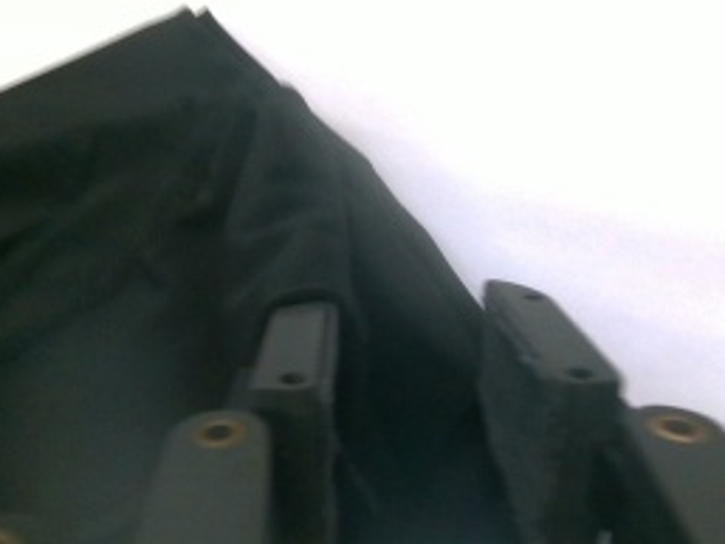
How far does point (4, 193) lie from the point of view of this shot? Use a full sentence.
From the lens, point (4, 193) is about 20.9 centimeters away.
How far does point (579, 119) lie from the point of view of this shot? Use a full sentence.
From the lens, point (579, 119) is about 22.0 centimeters away.
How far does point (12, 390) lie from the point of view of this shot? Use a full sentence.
From the lens, point (12, 390) is about 16.8 centimeters away.
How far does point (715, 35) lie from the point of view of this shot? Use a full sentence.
From the lens, point (715, 35) is about 23.6 centimeters away.
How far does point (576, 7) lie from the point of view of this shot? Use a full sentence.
From the lens, point (576, 7) is about 25.5 centimeters away.
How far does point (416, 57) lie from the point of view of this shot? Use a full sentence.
From the lens, point (416, 57) is about 24.8 centimeters away.
